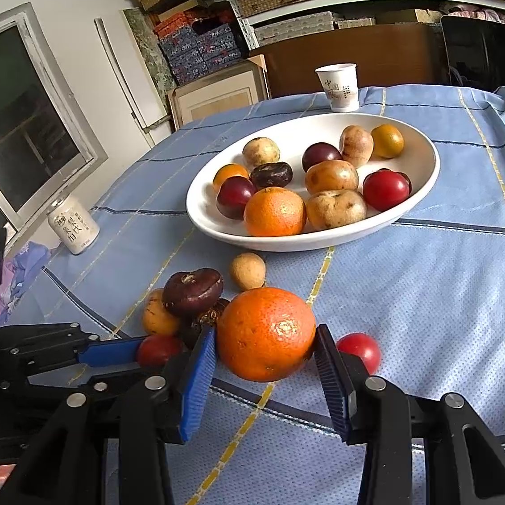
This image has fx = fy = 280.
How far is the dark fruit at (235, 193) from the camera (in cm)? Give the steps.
Actual size ≈ 3.9 cm
Edges: (224, 215), (244, 177)
Size in the image = sqrt((244 - 224)^2 + (215 - 177)^2) = 43 px
Depth = focal length * actual size / size in the image = 280 * 3.9 / 43 = 25.4 cm
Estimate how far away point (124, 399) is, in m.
0.066
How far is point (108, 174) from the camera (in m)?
1.264
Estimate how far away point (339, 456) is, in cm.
11.1
